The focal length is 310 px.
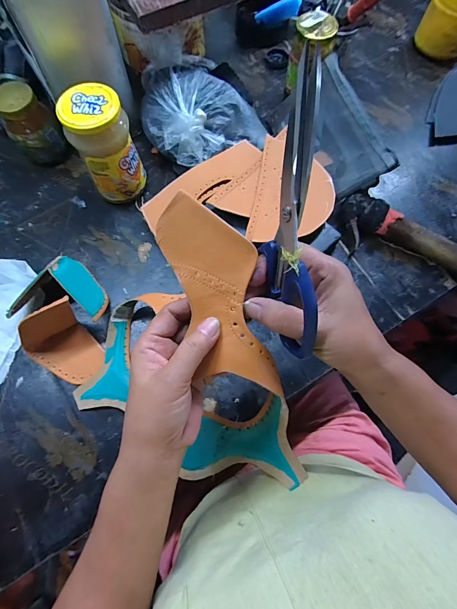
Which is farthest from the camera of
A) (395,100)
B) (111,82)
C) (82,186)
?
(395,100)

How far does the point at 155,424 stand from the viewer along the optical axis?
21.8cm

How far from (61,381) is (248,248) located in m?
0.301

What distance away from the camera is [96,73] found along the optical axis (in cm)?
42.1

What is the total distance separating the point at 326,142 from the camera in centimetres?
48.0

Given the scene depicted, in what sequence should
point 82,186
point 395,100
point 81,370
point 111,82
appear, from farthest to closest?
point 395,100 > point 82,186 > point 111,82 > point 81,370

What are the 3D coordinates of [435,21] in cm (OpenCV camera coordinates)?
(36.5, -49.8, 56.0)

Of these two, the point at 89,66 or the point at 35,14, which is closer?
the point at 35,14

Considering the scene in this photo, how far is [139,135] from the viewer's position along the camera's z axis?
20.36 inches

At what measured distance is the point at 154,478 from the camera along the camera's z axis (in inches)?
8.94

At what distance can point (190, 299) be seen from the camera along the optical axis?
254 millimetres

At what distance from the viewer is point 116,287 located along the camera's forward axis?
428mm

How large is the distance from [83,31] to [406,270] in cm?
51.5

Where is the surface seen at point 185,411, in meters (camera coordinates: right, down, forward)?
(-0.033, 0.081, 0.230)

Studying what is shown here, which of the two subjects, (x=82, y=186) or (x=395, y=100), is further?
(x=395, y=100)

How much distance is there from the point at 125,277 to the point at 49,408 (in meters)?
0.190

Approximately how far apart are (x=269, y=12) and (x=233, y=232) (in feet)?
1.944

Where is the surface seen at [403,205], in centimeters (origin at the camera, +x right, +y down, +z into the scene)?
(27.1, -15.4, 48.8)

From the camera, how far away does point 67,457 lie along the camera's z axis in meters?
0.354

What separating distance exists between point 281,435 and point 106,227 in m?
0.372

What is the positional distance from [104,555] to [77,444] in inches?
6.61

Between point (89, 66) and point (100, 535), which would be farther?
point (89, 66)

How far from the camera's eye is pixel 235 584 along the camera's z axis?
206 mm
